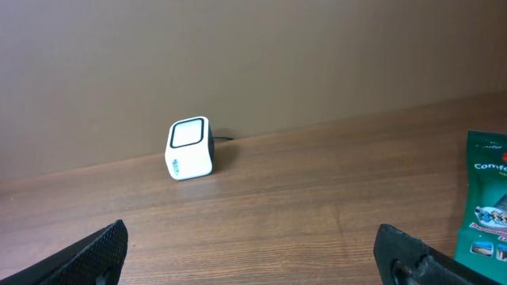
The green glove pack is positioned to the gripper's right.
